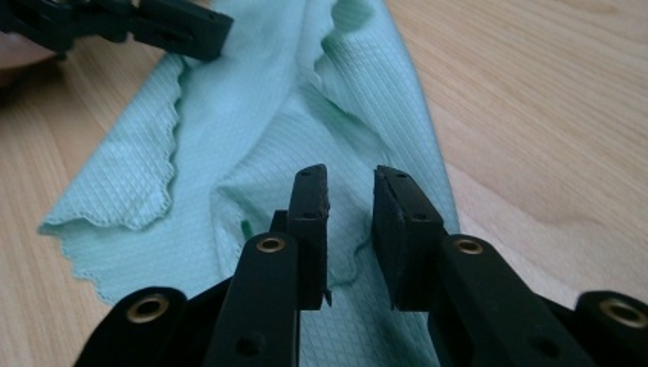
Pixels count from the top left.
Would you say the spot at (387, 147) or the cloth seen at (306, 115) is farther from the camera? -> the cloth seen at (306, 115)
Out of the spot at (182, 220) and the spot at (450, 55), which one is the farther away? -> the spot at (450, 55)
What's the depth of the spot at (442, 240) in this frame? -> approximately 7.2 centimetres
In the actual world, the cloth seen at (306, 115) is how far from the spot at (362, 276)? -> approximately 7.5 centimetres
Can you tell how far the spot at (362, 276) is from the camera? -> approximately 9.4 centimetres
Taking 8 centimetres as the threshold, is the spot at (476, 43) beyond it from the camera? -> yep
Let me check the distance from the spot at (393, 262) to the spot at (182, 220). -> approximately 8.9 centimetres
